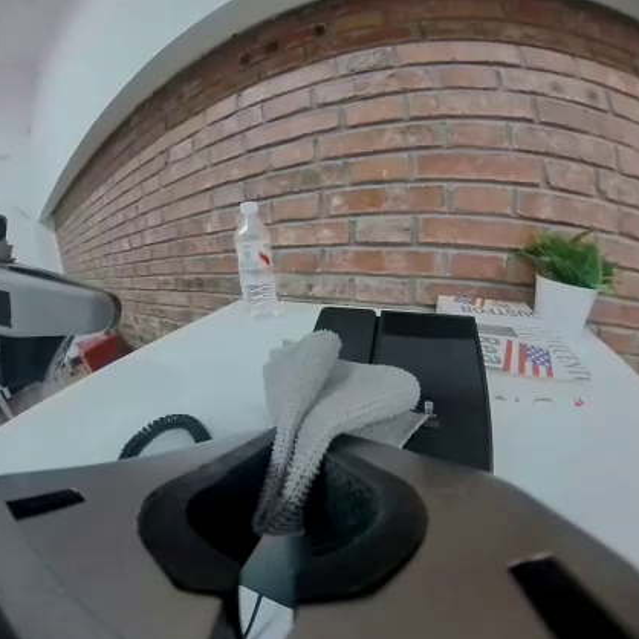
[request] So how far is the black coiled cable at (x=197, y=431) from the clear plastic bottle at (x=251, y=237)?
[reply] 13.0 inches
